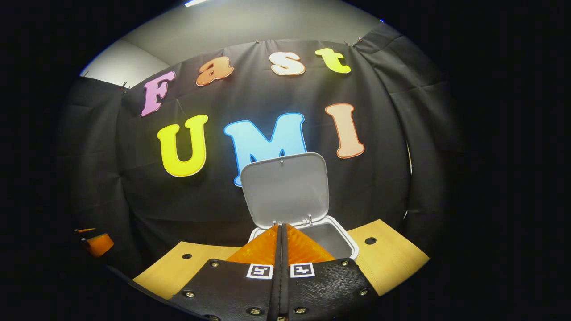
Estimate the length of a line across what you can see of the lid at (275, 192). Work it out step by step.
True size ≈ 17.7 cm
Edges: (245, 198), (327, 184)
Size in the image = √((327 - 245)² + (198 - 184)²) = 83 px
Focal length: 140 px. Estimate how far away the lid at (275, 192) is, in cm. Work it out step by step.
Distance = focal length · true size / size in the image = 140 · 17.7 / 83 = 29.9 cm
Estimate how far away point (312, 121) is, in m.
0.58
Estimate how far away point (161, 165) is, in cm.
51.5
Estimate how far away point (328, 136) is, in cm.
59.5
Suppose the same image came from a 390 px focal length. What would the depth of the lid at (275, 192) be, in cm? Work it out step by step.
Distance = focal length · true size / size in the image = 390 · 17.7 / 83 = 83.2 cm
